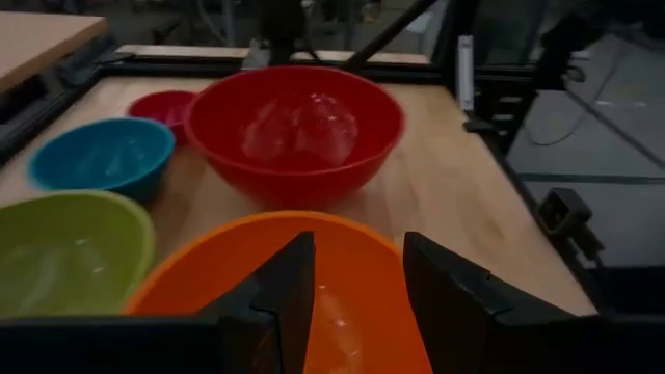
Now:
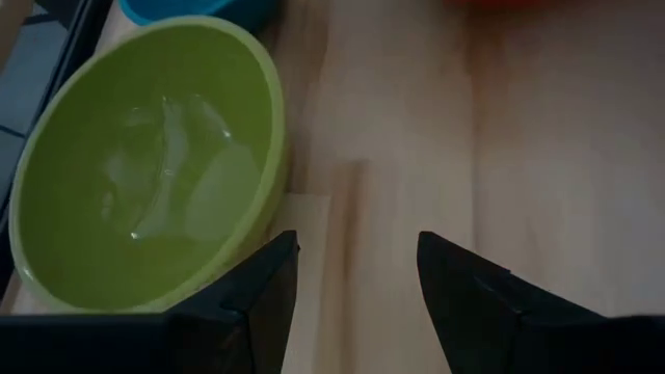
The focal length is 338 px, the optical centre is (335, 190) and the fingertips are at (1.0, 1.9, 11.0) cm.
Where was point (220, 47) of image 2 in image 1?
[112, 211]
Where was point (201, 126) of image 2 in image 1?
[75, 263]
